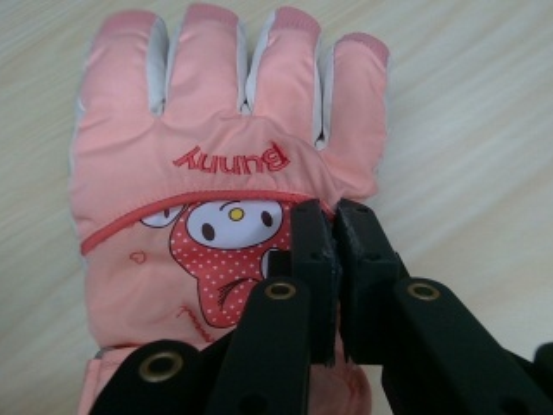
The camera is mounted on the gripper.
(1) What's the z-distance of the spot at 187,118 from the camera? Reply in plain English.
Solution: The depth of the spot at 187,118 is 15.6 cm.
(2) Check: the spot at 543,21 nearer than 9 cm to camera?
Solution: no
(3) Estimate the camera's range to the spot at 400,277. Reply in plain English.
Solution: The estimated depth of the spot at 400,277 from the camera is 8.0 cm.
